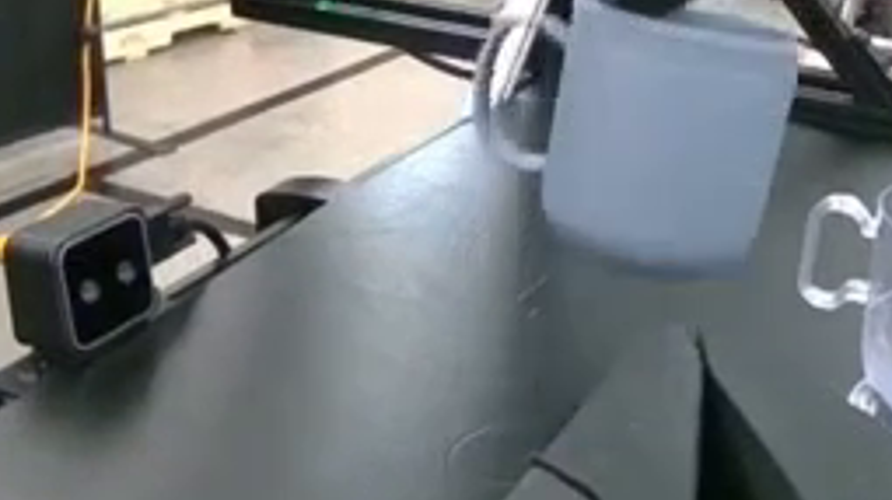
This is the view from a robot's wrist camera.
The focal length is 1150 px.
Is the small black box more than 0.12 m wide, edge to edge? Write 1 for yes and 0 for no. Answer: 0
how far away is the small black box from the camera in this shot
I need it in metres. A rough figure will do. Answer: 0.41 m
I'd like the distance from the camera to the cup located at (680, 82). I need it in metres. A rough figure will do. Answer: 0.38 m
